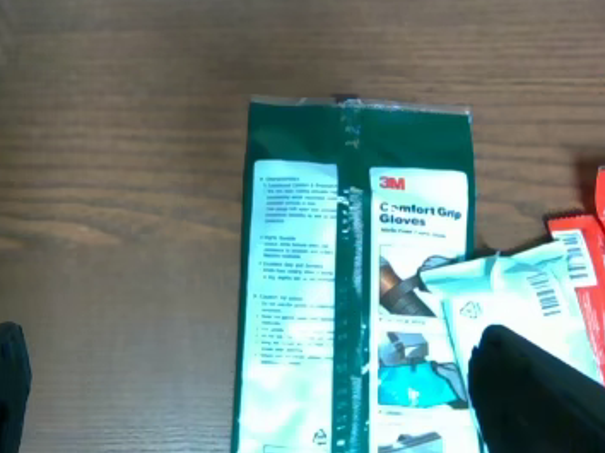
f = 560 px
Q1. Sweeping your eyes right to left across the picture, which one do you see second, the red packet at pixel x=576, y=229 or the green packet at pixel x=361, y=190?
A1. the green packet

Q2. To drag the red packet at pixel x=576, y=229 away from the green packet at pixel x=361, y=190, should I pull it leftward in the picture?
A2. no

